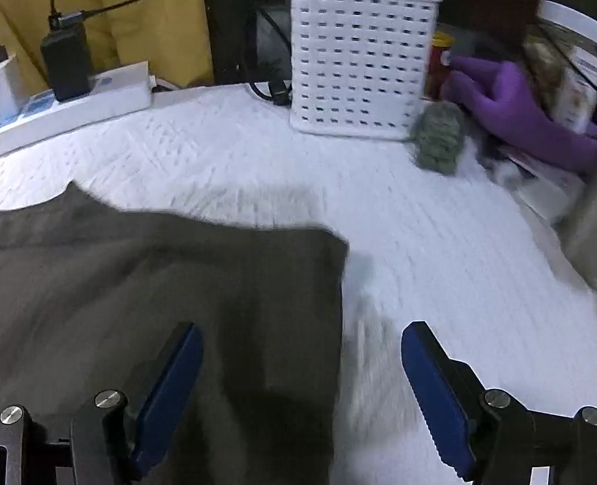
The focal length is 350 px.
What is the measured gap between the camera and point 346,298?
0.167 meters

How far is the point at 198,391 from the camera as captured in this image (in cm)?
12.4

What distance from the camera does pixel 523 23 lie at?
230 millimetres

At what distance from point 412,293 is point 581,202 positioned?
4.84 inches

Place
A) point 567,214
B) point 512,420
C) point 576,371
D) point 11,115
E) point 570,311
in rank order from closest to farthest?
1. point 512,420
2. point 576,371
3. point 570,311
4. point 567,214
5. point 11,115

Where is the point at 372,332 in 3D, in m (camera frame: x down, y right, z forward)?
(0.041, 0.033, 0.155)

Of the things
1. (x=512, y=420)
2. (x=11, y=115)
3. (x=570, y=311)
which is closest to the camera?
(x=512, y=420)

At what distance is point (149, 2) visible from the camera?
240 millimetres

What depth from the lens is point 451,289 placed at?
168 mm

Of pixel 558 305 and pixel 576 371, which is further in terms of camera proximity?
pixel 558 305

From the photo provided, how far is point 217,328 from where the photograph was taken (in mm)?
143

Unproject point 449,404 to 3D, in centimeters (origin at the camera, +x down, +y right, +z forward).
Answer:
(3.9, 3.6, 7.4)

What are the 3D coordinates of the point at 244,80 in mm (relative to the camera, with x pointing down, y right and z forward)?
(-163, -55, 329)

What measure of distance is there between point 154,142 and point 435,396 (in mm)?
256

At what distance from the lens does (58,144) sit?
26.0 cm

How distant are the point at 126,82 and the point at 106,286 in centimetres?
22.2

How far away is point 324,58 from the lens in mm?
212

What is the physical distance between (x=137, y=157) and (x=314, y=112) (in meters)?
0.135

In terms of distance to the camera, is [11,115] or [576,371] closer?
[576,371]

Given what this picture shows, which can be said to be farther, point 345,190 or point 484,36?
point 484,36

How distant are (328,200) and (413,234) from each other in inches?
2.15

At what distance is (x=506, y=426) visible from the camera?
0.061 metres

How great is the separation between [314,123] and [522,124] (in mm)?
153
